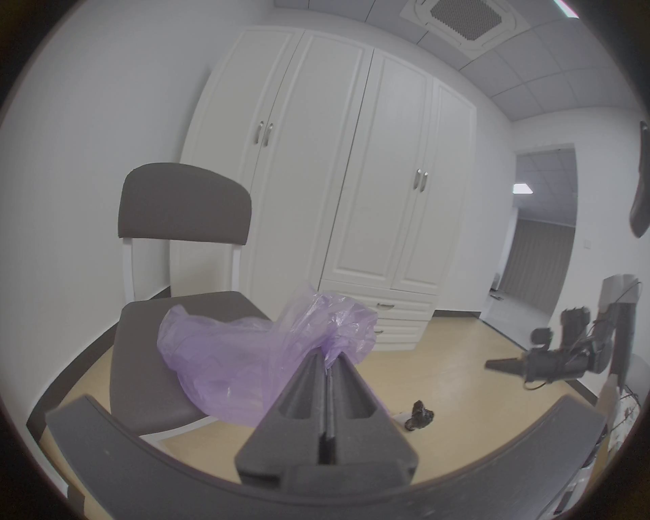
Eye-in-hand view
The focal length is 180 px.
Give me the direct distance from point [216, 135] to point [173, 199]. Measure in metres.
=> Approximately 0.503 m.
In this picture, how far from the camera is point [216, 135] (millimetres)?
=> That's 617 mm.
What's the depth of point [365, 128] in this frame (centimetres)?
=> Roughly 70.0 cm.
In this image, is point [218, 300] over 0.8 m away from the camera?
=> no
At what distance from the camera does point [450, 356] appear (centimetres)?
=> Roughly 106.1 cm.
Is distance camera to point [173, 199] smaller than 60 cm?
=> yes
